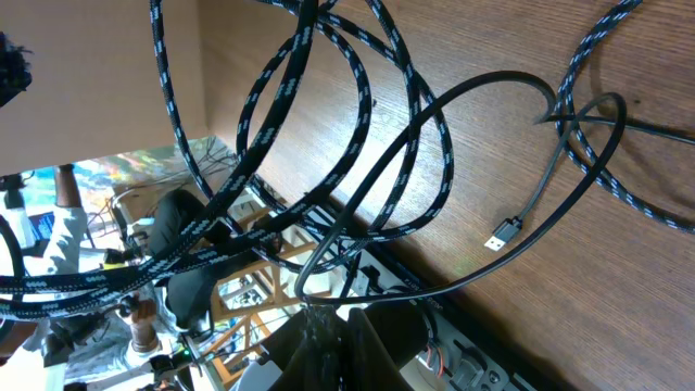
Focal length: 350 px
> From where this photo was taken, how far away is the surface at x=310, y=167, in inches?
18.5
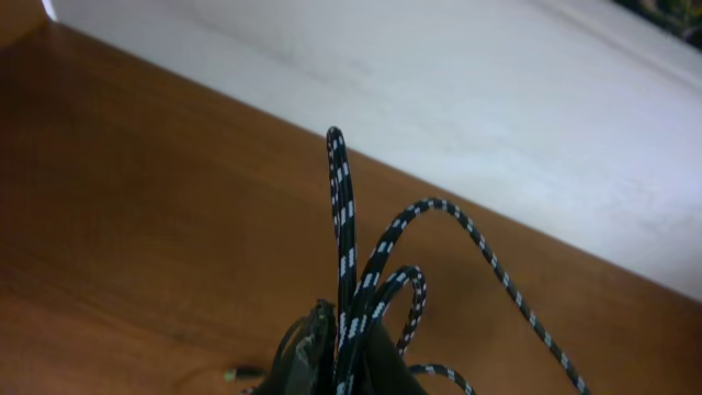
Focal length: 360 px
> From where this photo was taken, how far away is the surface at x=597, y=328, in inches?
27.1
